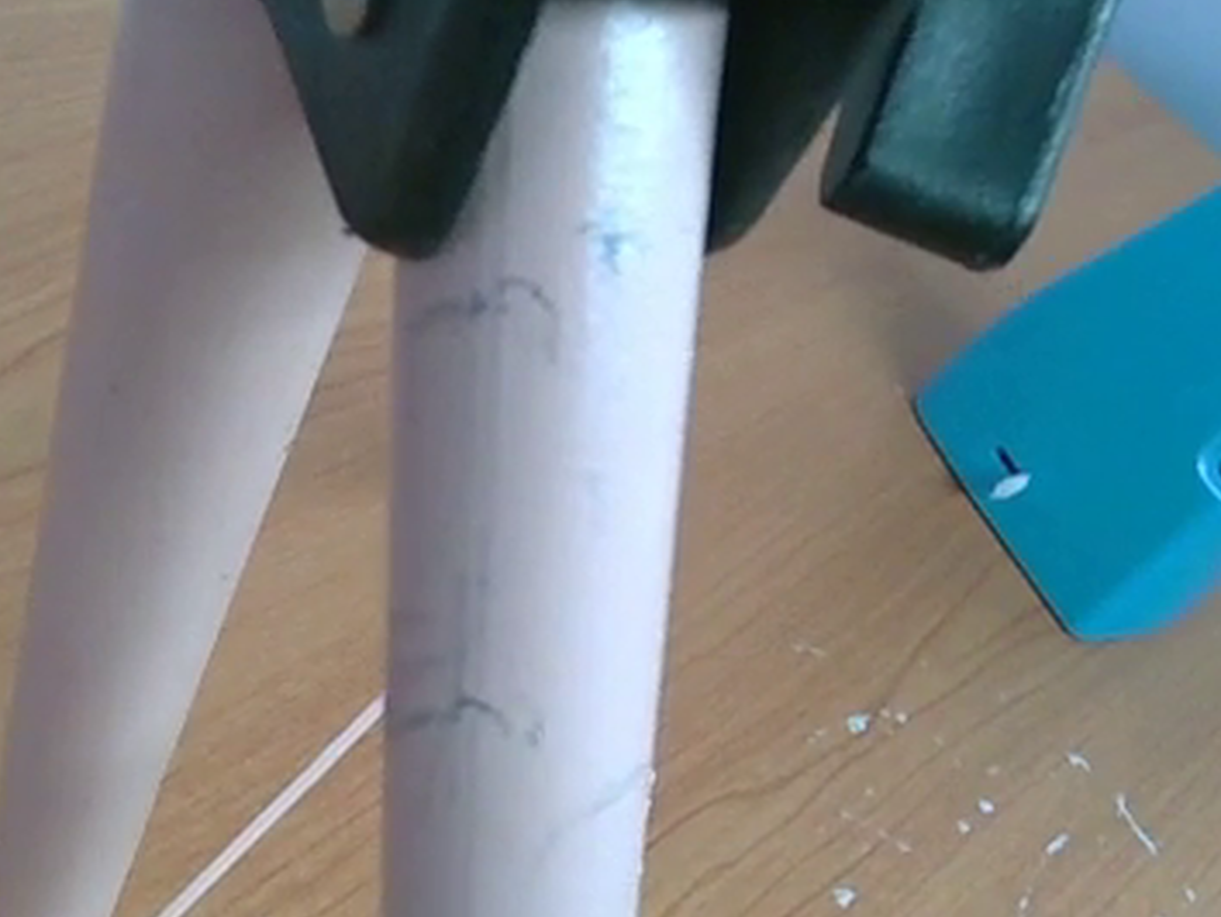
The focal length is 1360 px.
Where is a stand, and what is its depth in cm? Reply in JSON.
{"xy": [519, 22], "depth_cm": 5.8}
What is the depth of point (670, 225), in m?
0.065
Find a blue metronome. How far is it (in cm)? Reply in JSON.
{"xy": [1191, 384], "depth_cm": 39.8}
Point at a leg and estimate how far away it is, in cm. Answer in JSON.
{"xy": [539, 377], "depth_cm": 6.4}
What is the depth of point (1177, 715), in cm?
43.8
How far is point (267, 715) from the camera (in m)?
0.317
